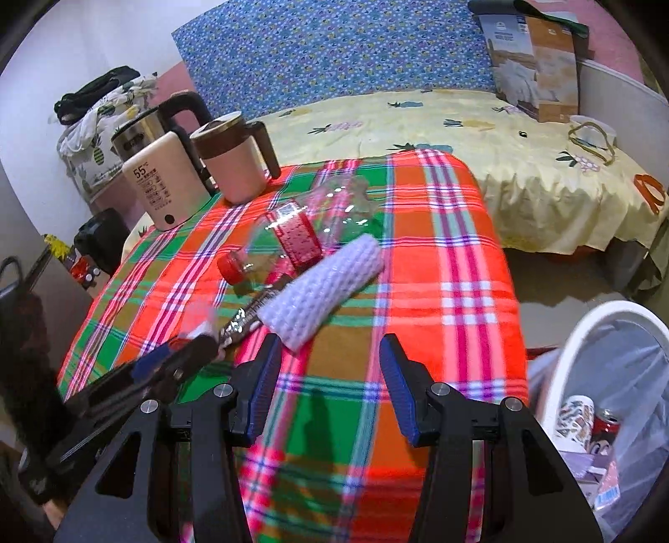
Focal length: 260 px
**At what distance from the camera does the spot at pixel column 222, row 301 appear? I need it in centimetres. Just the number.**
23.7

**Of the two, the spot at pixel column 324, row 138 and the spot at pixel column 337, row 446, which is closest to the camera?**
spot at pixel column 337, row 446

**What's the depth to the spot at pixel column 252, row 211? I need it in centimetres. Just the number.**
34.2

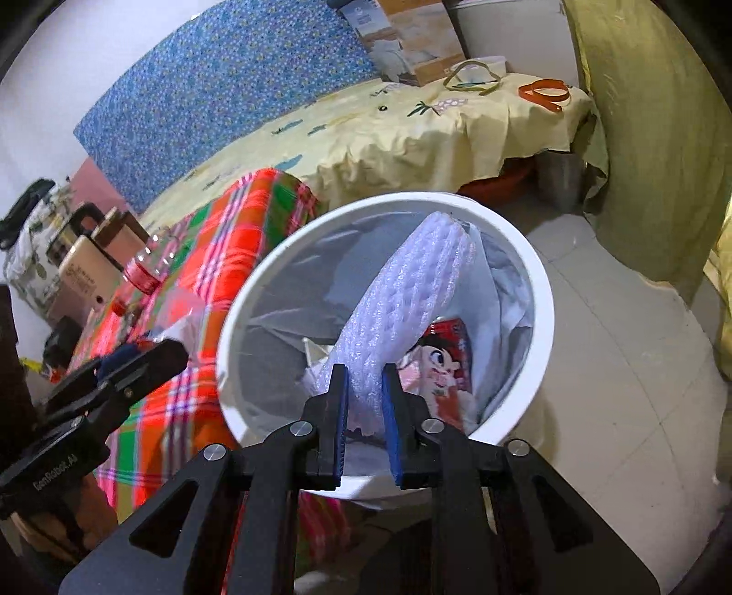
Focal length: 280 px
**At what distance from the camera does the spot at pixel column 547, row 313 appear? I need it in centimetres. Just the number.**
12.5

**Of the two, the spot at pixel column 391, row 412 and the spot at pixel column 234, row 361, which is closest to the camera?**
spot at pixel column 391, row 412

**What's the depth to the spot at pixel column 271, row 158? I need it in centimetres. Just the number.**
77.9

